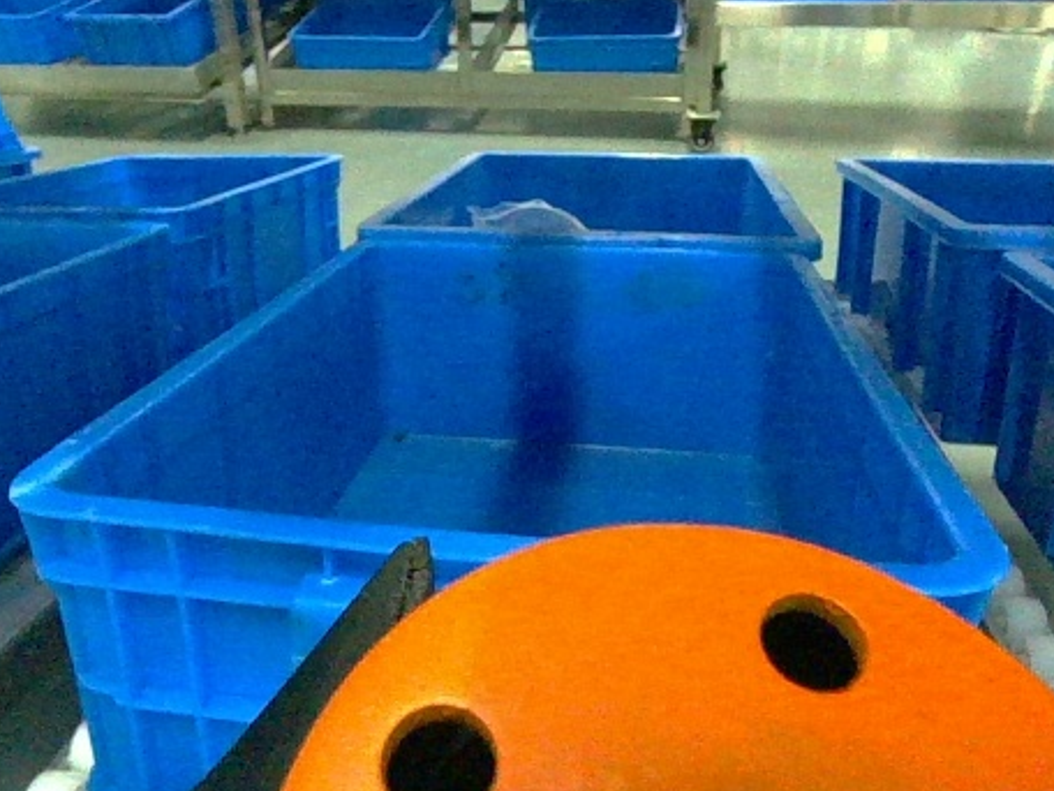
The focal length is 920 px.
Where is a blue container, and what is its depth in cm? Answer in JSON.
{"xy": [509, 343], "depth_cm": 69.6}
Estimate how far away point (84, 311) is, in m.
0.65
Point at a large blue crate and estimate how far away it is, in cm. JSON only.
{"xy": [673, 202], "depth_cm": 108.3}
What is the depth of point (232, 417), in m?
0.46
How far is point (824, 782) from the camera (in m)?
0.06
